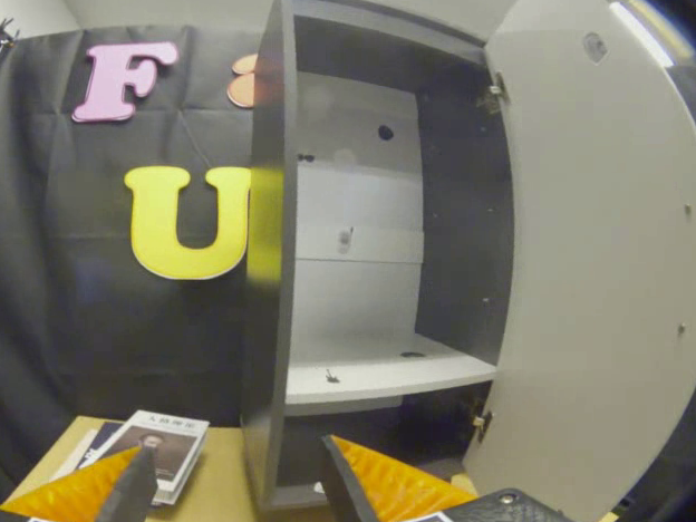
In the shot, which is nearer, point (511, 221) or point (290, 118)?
point (290, 118)

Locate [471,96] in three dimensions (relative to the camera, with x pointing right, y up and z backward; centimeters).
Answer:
(28.9, 38.0, -65.0)

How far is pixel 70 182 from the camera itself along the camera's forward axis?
2.347ft

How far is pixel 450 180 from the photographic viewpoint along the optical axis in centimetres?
75.7

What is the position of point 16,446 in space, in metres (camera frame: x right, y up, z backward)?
(-0.897, -0.635, -0.550)

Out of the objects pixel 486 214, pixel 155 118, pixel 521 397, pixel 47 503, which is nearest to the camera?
pixel 47 503

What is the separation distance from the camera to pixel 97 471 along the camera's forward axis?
0.09 meters

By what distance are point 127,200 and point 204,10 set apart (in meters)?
0.99

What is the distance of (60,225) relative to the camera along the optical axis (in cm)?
69.4

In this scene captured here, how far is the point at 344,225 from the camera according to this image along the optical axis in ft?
2.56

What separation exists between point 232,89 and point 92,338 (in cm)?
91.8

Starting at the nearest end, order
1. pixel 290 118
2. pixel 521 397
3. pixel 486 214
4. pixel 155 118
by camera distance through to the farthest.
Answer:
pixel 290 118, pixel 521 397, pixel 486 214, pixel 155 118

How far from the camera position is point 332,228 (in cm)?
77.1

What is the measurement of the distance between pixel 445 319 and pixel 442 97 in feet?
1.86

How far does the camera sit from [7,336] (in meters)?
0.60

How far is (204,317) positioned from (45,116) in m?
0.84

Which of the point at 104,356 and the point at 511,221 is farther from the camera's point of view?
the point at 104,356

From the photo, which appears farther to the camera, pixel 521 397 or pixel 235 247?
pixel 235 247

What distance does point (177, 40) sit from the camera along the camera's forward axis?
0.88m

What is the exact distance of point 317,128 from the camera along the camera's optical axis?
0.76 m

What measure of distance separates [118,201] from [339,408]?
805 mm

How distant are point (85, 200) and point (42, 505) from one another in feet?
3.08

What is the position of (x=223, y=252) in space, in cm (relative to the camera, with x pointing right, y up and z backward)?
(-31.1, 2.5, -85.8)
